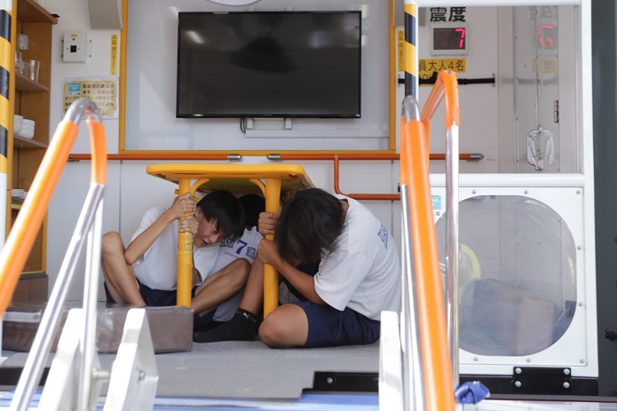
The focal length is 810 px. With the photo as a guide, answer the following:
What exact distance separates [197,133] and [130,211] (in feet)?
2.46

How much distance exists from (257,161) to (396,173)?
98 cm

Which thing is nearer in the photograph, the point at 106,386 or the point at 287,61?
the point at 106,386

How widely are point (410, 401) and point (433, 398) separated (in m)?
0.69

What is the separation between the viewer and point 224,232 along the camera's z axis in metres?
4.09

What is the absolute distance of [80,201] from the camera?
5729 millimetres

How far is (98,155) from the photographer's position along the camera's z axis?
5.75ft

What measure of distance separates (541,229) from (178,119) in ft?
11.0

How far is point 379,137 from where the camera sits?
579 centimetres

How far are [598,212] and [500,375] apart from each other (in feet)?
10.0

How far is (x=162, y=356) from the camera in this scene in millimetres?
3360

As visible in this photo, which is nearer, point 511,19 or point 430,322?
point 430,322

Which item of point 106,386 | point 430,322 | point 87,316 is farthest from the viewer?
point 106,386

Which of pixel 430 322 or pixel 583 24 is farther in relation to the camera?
pixel 583 24

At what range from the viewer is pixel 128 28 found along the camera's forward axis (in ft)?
19.3

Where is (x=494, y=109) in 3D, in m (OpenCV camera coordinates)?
(1.31, -0.67, 5.73)

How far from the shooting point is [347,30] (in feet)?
18.9

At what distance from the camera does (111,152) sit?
18.8 feet

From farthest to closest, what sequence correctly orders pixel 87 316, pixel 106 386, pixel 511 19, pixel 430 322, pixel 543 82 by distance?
pixel 511 19
pixel 543 82
pixel 106 386
pixel 87 316
pixel 430 322

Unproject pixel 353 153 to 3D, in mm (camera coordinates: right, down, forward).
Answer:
(314, -365, 5635)

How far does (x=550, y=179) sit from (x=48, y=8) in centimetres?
419

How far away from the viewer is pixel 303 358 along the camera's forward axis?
10.9ft

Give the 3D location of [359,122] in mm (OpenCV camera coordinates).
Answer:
(369, -594, 5820)
